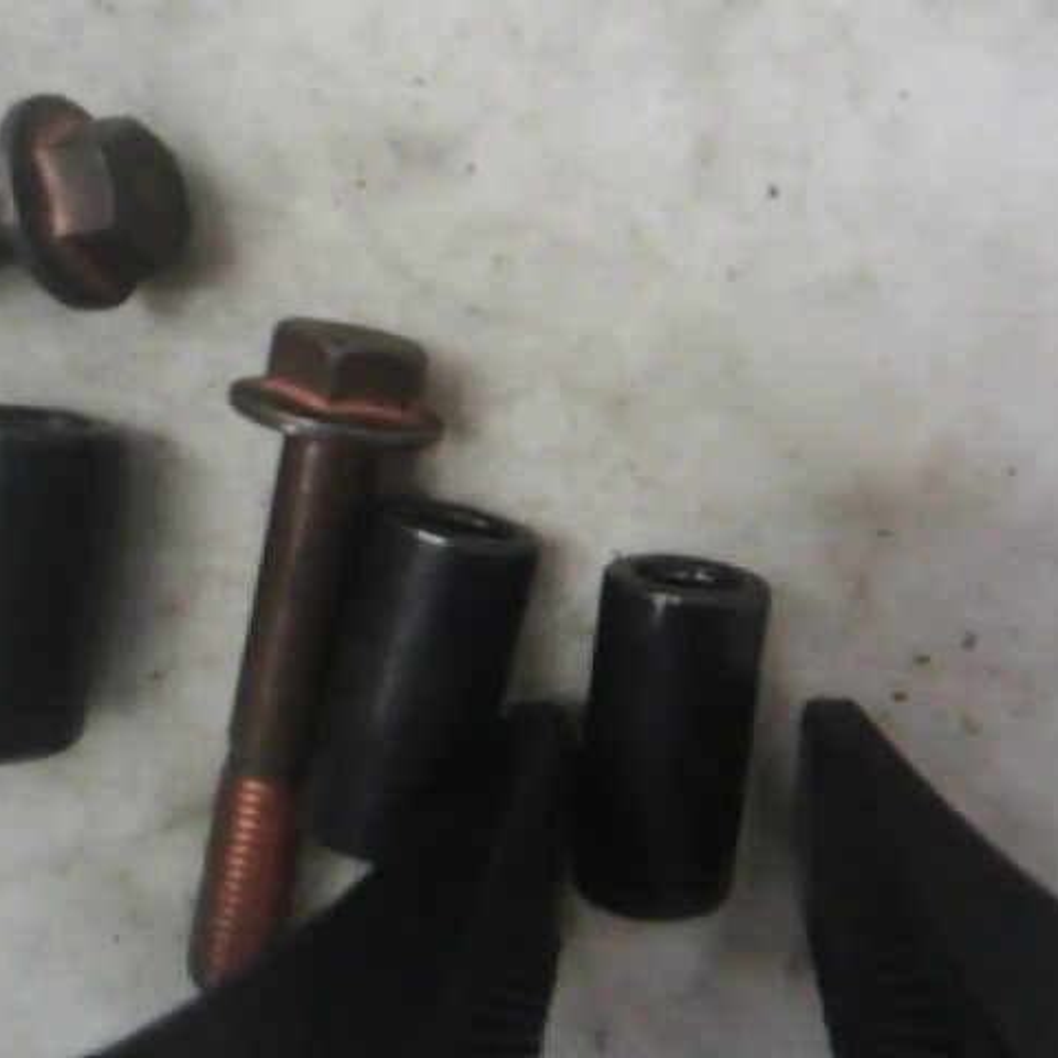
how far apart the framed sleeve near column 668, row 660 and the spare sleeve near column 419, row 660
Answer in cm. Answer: Just about 2.4 cm.
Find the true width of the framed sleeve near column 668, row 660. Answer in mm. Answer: Roughly 17 mm.
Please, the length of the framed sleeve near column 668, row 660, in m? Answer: 0.037 m.
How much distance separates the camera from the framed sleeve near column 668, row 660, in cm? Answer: 10.5 cm from the camera.
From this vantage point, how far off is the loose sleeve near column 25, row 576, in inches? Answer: Roughly 4.1 in from the viewpoint.
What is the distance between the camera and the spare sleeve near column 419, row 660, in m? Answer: Depth: 0.104 m.
